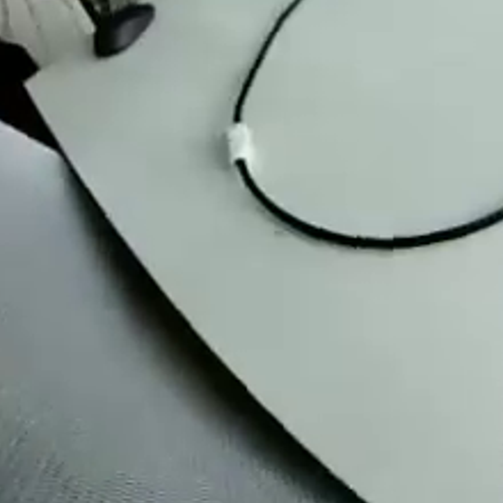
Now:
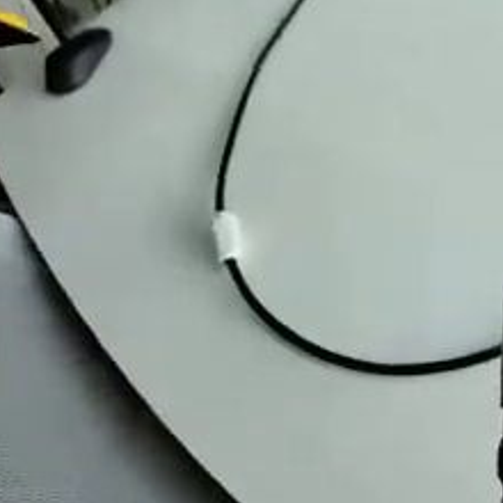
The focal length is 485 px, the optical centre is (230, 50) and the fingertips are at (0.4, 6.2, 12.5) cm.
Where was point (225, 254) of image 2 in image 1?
[235, 155]
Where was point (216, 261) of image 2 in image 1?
[229, 164]
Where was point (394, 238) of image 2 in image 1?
[387, 144]
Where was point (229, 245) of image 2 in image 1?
[239, 148]
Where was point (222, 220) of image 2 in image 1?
[236, 130]
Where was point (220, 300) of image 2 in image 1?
[232, 197]
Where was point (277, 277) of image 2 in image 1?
[283, 176]
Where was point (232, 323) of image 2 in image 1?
[240, 214]
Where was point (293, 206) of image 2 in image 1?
[302, 123]
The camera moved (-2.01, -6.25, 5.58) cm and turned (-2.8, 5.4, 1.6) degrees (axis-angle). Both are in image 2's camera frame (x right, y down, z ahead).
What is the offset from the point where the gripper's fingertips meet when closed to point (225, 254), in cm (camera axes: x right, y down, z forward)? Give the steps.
Match in image 1: (235, 155)
Lens distortion: too large to triangulate
Depth: about 26.8 cm
Right of the camera: about -0.3 cm
Down from the camera: about 12.0 cm
From the fingertips = (right, down, depth) - fingertips = (-0.3, 12.0, 26.8) - (0.4, 6.2, 12.5) = (-0.7, 5.8, 14.3) cm
Would closing now pinch that exact spot? no
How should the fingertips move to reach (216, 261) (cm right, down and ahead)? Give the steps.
Match in image 1: (229, 164)
Lens distortion: too large to triangulate
Depth: about 27.8 cm
Right of the camera: about -0.9 cm
Down from the camera: about 13.0 cm
From the fingertips = (right, down, depth) - fingertips = (-0.9, 13.0, 27.8) - (0.4, 6.2, 12.5) = (-1.3, 6.8, 15.3) cm
Would closing now pinch that exact spot? no
